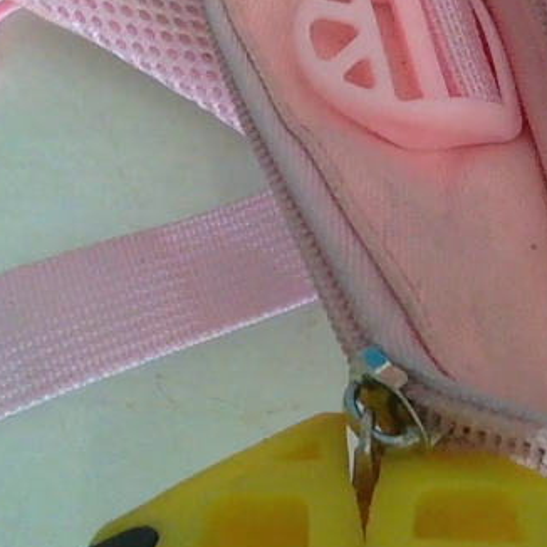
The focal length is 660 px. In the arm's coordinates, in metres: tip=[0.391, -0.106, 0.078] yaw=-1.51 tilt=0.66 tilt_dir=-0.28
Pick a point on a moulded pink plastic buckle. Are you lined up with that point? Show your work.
Moulded pink plastic buckle: pixel (405, 51)
Going straight down, the gripper lands at: (302, 404)
Gap right in the image ≈ 0.008 m
Gap up in the image ≈ 0.063 m
Image right, in the arm's axes = (cos(yaw), sin(yaw)) = (cos(-1.51), sin(-1.51)) = (0.061, -0.998)
Image up, in the arm's axes = (-sin(yaw), cos(yaw)) = (0.998, 0.061)
Move = gap right × image right + gap up × image up = 0.008 × (0.061, -0.998) + 0.063 × (0.998, 0.061) = (0.063, -0.004) m
Target = tip + move = (0.391, -0.106) + (0.063, -0.004) = (0.454, -0.110) m
Distance to move = √(0.063² + (-0.004)²) = 0.063 m
Lined up (within 0.02 m)? 0.063 ≥ 0.02, so no
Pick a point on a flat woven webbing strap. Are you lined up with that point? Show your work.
Flat woven webbing strap: pixel (69, 328)
Going straight down, the gripper lands at: (302, 404)
Gap right in the image ≈ -0.051 m
Gap up in the image ≈ 0.018 m
Image right, in the arm's axes = (cos(yaw), sin(yaw)) = (cos(-1.51), sin(-1.51)) = (0.061, -0.998)
Image up, in the arm's axes = (-sin(yaw), cos(yaw)) = (0.998, 0.061)
Move = gap right × image right + gap up × image up = -0.051 × (0.061, -0.998) + 0.018 × (0.998, 0.061) = (0.015, 0.052) m
Target = tip + move = (0.391, -0.106) + (0.015, 0.052) = (0.406, -0.054) m
Distance to move = √(0.015² + 0.052²) = 0.054 m
Lined up (within 0.02 m)? 0.054 ≥ 0.02, so no
